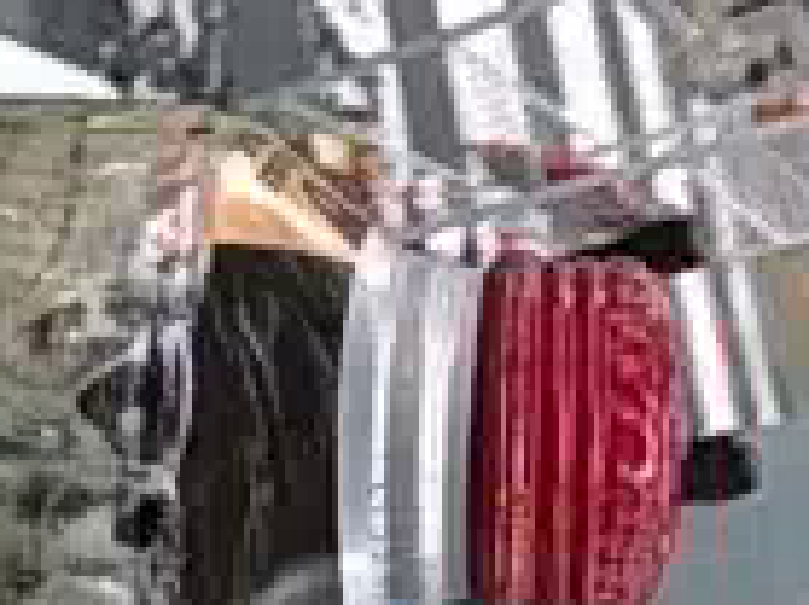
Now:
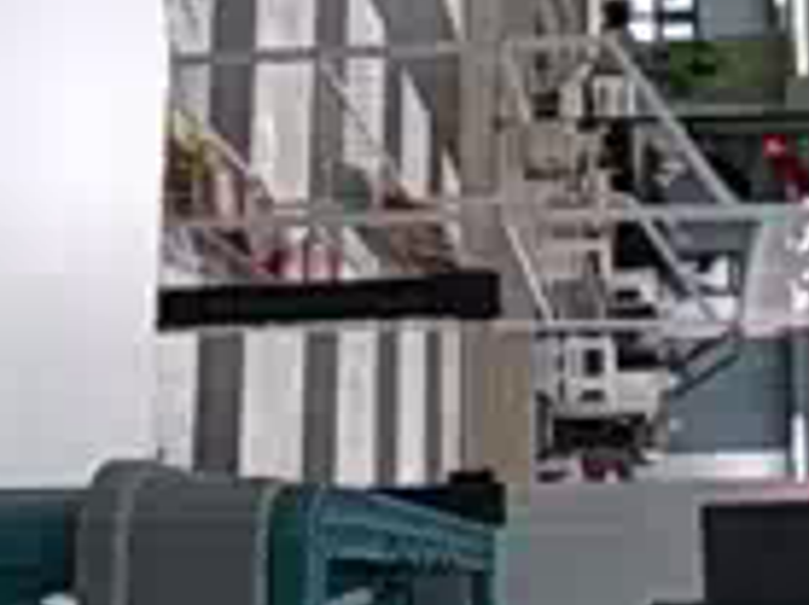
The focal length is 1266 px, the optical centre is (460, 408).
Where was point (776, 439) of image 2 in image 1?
out of view
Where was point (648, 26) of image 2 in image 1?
out of view
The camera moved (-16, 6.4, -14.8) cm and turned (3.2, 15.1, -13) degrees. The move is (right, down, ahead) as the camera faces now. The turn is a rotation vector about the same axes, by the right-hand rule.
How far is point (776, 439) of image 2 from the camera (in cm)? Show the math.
Same point in image 1: out of view, so can't triangulate
Depth by eye ≈ 612.6 cm
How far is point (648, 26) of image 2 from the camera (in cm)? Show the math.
Same point in image 1: out of view, so can't triangulate
Depth by eye ≈ 610.7 cm
